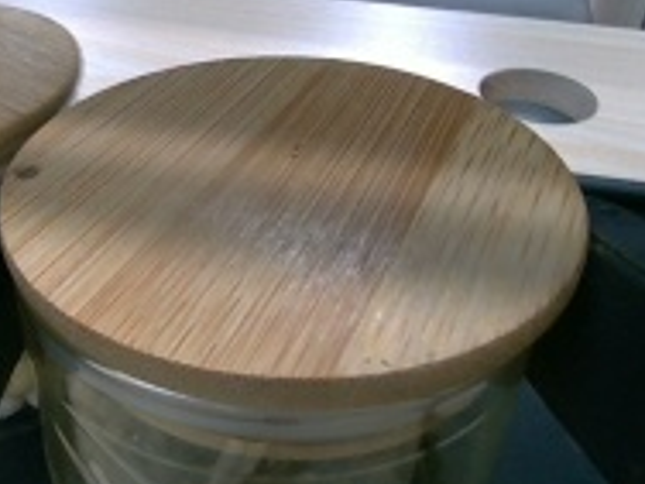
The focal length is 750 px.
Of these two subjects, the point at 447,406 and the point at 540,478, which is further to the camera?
the point at 540,478

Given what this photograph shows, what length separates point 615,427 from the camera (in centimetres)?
8.7

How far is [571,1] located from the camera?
2.116 m

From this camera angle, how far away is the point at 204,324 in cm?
6.7

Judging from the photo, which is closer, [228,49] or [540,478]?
[540,478]

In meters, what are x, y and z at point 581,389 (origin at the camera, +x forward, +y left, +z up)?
(0.091, -0.028, -0.016)

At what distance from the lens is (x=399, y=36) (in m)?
0.417

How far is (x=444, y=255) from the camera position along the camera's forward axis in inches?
3.05

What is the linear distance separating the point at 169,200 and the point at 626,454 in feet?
0.181

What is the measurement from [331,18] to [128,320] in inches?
15.40

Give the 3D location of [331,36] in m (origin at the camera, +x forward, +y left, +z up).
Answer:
(0.413, -0.004, 0.115)

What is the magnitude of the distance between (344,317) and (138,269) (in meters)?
0.020

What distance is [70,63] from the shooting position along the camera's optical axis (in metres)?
0.158

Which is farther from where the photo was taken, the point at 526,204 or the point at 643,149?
the point at 643,149

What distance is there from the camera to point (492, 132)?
98mm

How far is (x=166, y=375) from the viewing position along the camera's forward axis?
0.211ft

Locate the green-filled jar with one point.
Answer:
(293, 283)
